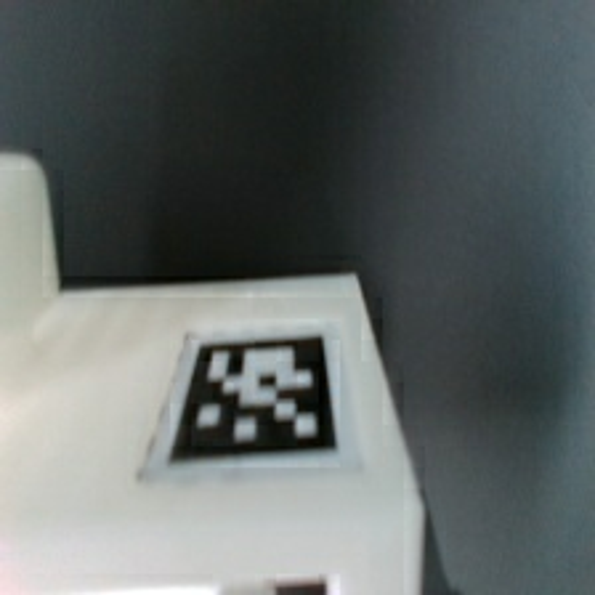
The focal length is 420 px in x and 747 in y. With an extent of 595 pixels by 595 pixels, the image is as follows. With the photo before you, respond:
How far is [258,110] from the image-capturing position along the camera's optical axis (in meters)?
0.080

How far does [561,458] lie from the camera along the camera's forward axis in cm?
9.4

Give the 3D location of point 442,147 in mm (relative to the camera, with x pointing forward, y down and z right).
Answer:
(82, -16, 27)

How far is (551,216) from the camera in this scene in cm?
8.5

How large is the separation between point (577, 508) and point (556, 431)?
1.3cm

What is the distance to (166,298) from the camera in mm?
81

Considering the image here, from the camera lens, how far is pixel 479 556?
0.322ft

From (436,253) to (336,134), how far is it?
0.025 meters

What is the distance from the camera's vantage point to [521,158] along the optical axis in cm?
8.2

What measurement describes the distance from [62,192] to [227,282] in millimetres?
33

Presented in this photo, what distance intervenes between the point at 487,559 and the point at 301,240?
2.42 inches

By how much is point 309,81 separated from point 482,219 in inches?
1.49

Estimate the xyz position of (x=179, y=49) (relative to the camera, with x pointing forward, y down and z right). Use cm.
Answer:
(7.7, -2.5, -2.2)

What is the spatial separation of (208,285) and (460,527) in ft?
0.212

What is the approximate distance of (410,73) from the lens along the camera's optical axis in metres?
0.079

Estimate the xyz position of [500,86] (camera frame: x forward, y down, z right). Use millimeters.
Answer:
(80, -22, 38)

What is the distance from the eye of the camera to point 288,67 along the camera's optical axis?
78 mm

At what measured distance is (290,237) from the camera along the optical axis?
8.4 centimetres
